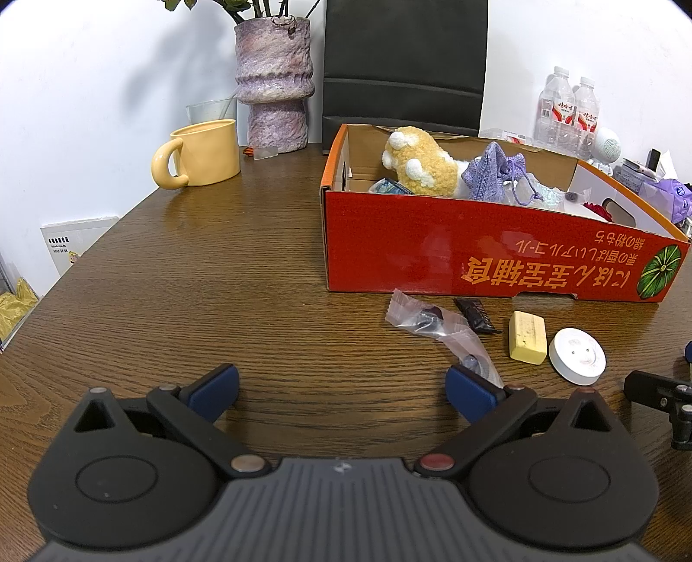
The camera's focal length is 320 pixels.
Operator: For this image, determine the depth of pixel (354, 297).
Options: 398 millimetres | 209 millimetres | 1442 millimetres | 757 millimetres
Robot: 209 millimetres
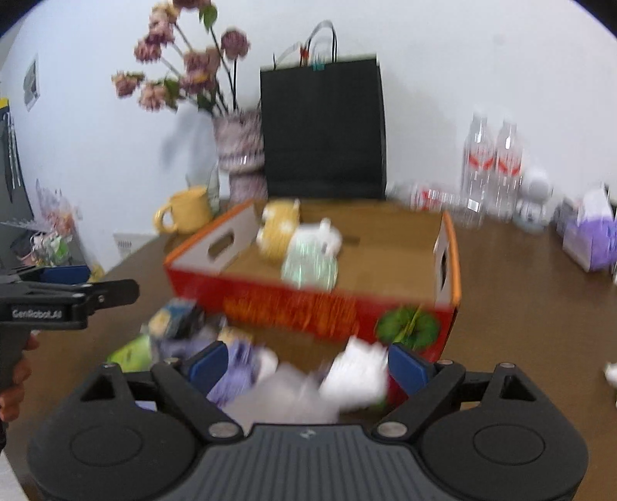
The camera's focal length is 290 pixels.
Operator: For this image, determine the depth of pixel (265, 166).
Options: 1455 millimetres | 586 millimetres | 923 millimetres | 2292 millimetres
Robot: 586 millimetres
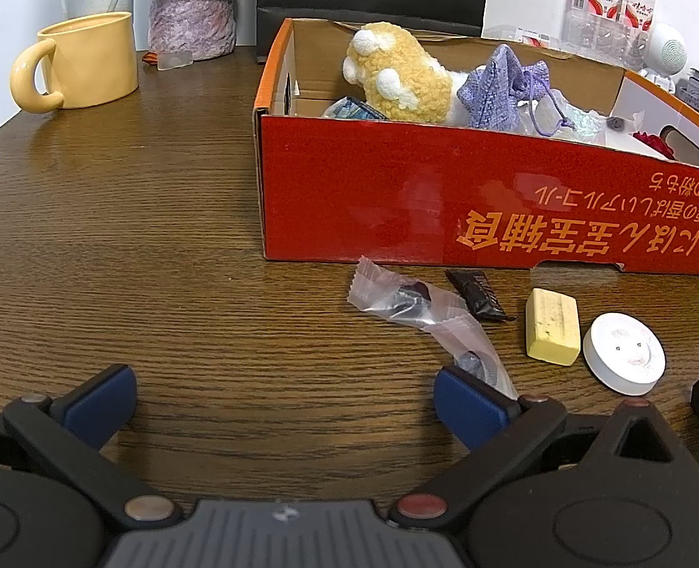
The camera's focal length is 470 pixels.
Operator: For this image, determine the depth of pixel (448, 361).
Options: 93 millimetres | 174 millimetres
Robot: 174 millimetres
